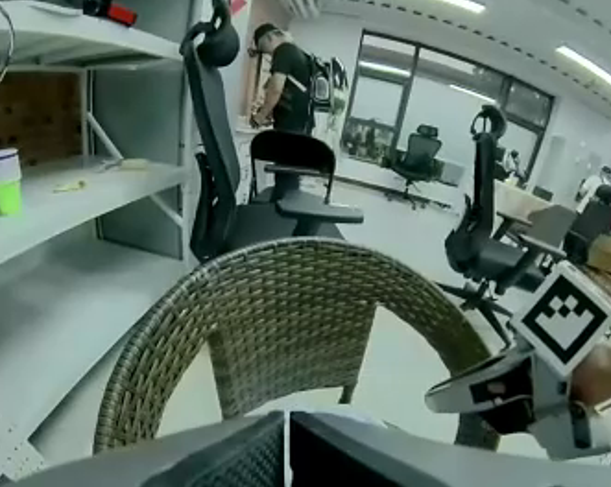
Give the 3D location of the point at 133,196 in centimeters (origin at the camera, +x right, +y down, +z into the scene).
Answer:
(-50.1, -15.0, 73.5)

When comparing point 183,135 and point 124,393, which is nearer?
point 124,393

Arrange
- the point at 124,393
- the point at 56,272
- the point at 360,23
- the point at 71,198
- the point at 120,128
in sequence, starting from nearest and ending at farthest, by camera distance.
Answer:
the point at 124,393, the point at 71,198, the point at 56,272, the point at 120,128, the point at 360,23

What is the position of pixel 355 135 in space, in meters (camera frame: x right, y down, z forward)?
(0.857, -1.846, 4.663)

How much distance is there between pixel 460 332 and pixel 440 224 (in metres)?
3.51

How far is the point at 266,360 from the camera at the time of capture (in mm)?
377

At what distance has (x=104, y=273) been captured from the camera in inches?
38.04

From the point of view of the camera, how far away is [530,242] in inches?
41.81

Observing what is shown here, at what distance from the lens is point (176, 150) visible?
107.0cm

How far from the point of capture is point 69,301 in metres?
0.77

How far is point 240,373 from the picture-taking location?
0.35 m

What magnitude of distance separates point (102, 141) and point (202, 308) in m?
1.20

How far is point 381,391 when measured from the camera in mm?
969

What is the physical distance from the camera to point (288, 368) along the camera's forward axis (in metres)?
0.41

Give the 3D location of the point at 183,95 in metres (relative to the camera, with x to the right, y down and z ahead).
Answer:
(-0.464, -0.597, 0.984)

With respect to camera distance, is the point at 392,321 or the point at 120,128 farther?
the point at 392,321

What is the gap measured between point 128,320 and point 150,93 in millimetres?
907

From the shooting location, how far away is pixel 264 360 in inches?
14.79

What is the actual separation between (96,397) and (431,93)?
5.30 metres

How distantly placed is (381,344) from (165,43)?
139.9 cm

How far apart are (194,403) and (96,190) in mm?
702

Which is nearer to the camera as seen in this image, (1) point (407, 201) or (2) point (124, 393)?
(2) point (124, 393)

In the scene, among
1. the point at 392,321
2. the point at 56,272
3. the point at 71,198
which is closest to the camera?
the point at 71,198
